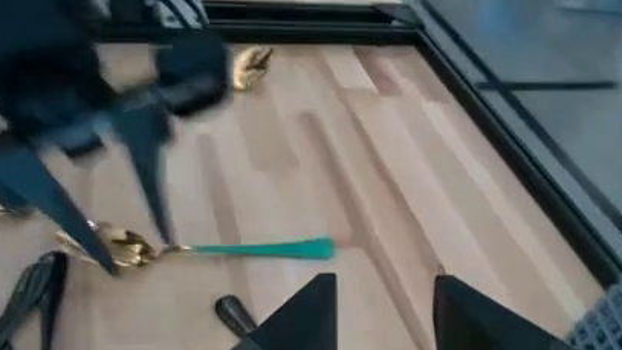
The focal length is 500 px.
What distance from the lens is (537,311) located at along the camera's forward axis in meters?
0.387

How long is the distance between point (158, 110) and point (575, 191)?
67.78 inches

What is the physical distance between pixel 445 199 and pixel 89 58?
32.6 centimetres

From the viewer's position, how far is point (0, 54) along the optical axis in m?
0.230

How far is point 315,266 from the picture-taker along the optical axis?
0.388m

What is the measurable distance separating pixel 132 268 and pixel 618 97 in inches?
97.93

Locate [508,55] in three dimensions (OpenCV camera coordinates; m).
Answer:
(0.938, -0.564, 2.346)

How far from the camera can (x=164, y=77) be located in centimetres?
29.0

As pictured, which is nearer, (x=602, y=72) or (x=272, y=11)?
(x=272, y=11)

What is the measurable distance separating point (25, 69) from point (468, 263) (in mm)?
341

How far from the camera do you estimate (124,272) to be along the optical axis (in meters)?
0.358

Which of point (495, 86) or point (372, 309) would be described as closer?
point (372, 309)

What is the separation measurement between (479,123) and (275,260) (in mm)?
314

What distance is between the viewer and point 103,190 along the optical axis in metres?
0.412

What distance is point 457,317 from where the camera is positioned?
85 millimetres

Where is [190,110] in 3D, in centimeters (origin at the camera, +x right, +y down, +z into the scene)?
(-7.3, -3.8, 31.1)

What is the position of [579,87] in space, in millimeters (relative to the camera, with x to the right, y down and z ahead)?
(1243, -402, 2246)

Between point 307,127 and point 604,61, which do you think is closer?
point 307,127

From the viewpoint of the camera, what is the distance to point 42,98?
0.261 metres

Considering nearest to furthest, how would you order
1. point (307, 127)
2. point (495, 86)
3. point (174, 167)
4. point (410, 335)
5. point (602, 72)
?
point (410, 335), point (174, 167), point (307, 127), point (495, 86), point (602, 72)

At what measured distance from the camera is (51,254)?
354 millimetres

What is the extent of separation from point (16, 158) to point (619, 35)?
327.2 cm

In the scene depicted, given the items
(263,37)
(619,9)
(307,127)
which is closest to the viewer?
(307,127)
